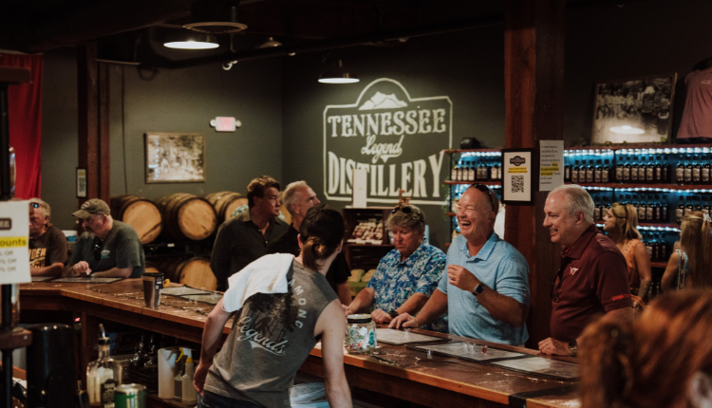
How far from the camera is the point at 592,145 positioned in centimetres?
745

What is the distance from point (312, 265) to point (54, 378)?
0.99 meters

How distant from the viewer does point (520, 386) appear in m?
2.51

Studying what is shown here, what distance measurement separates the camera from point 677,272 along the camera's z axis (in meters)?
5.89

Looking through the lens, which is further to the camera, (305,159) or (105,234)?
(305,159)

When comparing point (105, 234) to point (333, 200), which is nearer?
point (105, 234)

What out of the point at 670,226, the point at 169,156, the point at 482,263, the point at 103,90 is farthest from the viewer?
the point at 169,156

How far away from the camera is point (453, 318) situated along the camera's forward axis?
12.0 feet

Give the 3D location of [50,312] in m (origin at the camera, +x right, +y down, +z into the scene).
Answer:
(-2.33, 0.83, 5.57)

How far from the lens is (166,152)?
35.3 ft

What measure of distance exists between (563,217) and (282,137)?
909 centimetres

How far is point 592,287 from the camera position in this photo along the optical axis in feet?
10.3

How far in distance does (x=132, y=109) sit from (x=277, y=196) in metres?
5.87

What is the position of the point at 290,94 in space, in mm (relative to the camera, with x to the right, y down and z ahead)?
(-1076, -1789, 11891)

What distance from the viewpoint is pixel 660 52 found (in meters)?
7.43

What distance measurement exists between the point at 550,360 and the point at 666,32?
5556 millimetres

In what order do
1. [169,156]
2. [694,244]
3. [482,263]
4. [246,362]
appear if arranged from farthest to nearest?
[169,156] → [694,244] → [482,263] → [246,362]

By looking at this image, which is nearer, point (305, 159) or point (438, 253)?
point (438, 253)

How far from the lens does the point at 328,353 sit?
243 centimetres

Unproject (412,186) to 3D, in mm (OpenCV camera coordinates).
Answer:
(778, -242, 10039)

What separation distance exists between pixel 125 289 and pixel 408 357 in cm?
279

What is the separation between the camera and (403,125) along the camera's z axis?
1016 cm

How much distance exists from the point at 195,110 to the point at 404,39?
155 inches
